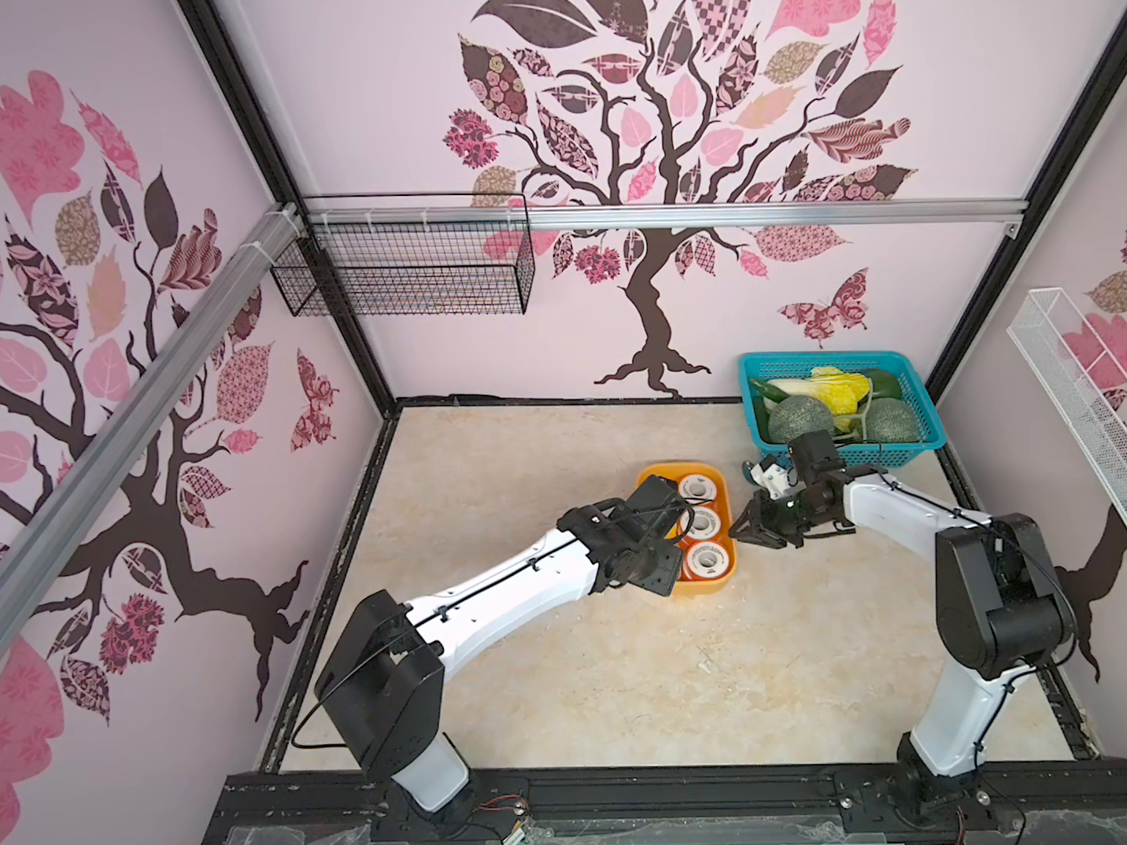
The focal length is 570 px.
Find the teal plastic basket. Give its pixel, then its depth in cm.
(756, 365), 118.3 cm
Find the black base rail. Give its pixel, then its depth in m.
(1025, 832), 0.728 m
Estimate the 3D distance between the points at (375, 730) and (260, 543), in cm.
41.8
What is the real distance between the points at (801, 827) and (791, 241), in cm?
90.7
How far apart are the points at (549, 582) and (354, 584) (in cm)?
61.0
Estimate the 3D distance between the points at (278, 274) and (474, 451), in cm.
46.4
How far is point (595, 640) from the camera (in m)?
0.91
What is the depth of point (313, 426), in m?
1.01
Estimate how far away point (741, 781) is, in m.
0.78
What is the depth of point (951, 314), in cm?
112.3
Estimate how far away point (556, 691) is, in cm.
85.3
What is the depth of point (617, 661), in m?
0.88
